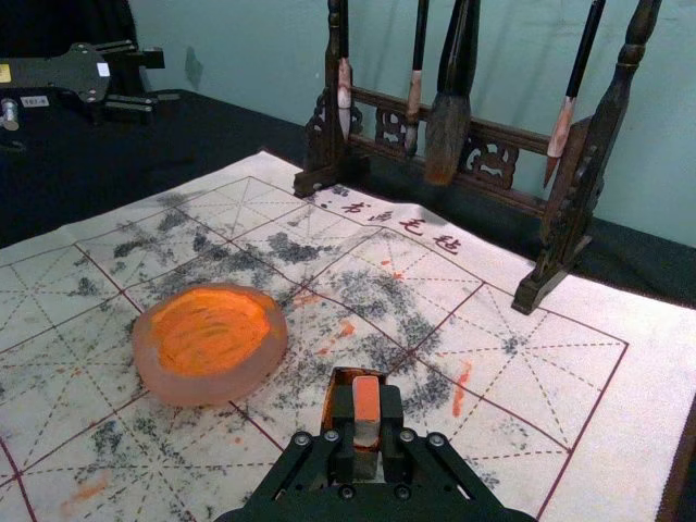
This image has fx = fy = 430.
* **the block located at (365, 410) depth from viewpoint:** 15 cm.
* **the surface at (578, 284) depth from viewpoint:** 32 cm.
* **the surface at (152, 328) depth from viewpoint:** 27 cm.
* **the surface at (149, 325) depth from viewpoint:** 28 cm.
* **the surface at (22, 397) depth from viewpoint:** 25 cm.
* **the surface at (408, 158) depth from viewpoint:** 38 cm.
